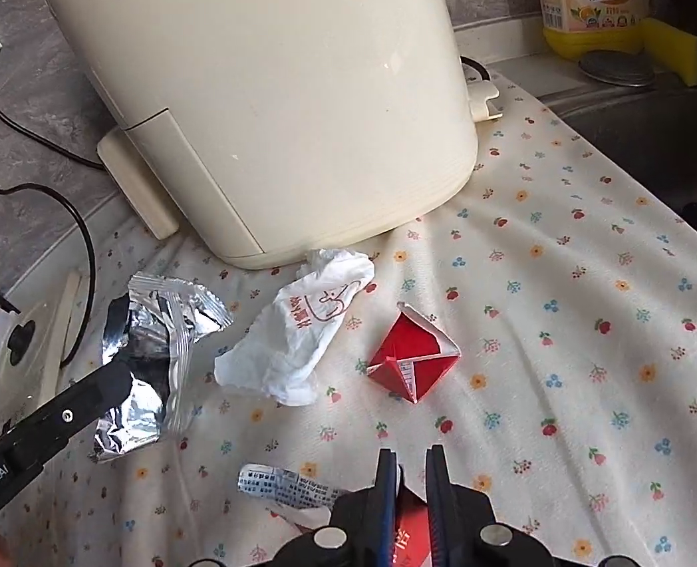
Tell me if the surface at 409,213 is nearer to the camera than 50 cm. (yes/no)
yes
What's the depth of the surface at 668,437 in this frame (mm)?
121 mm
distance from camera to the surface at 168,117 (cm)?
18.3 cm
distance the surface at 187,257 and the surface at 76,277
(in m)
0.201 m
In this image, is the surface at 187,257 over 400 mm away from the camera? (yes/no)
no
